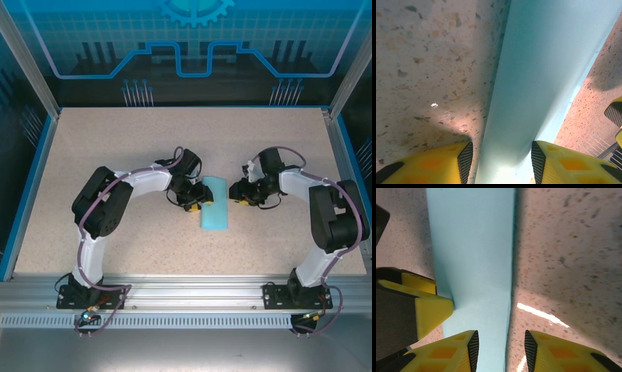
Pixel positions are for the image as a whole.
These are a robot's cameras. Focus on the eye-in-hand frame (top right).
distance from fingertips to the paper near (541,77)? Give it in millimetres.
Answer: 50
